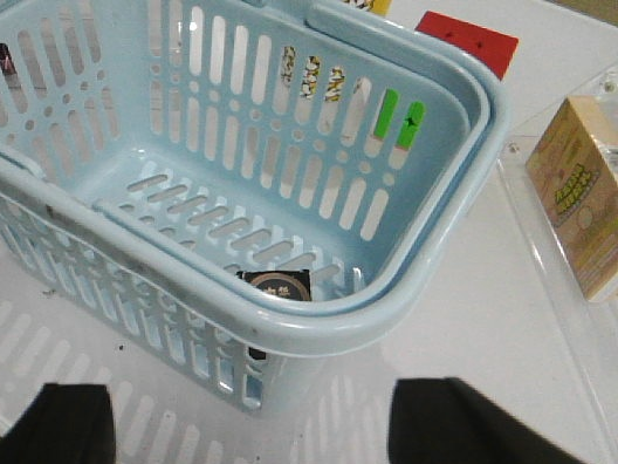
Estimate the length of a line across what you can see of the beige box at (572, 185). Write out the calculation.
Actual size ≈ 14.4 cm
Endpoints: (572, 96), (572, 267)
Apparent size = 267 − 96 = 171 px
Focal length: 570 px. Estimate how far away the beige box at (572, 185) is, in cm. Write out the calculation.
Distance from the camera = focal length × actual size ÷ apparent size = 570 × 14.4 ÷ 171 = 48.0 cm
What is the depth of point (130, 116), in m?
0.50
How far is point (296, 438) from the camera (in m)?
0.39
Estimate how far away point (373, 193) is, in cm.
42.2
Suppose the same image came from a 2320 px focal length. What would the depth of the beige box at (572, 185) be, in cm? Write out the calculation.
Distance from the camera = focal length × actual size ÷ apparent size = 2320 × 14.4 ÷ 171 = 195.4 cm
